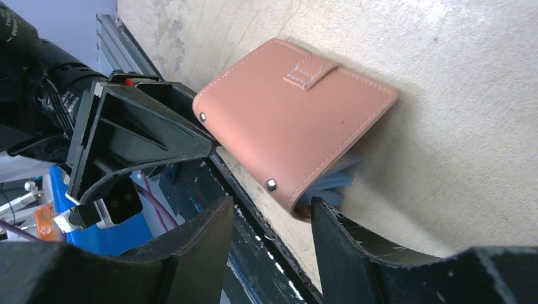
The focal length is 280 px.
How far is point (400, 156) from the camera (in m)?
0.15
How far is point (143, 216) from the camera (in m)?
0.51
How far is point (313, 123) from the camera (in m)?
0.15
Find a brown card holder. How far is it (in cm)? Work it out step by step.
Position in the image: (288, 107)
Edges: (242, 165), (327, 59)
Apparent size = √((327 − 242)² + (165 − 59)²) = 136 px
Actual size ≈ 8.4 cm
Distance = focal length × actual size / apparent size = 280 × 8.4 / 136 = 17.3 cm
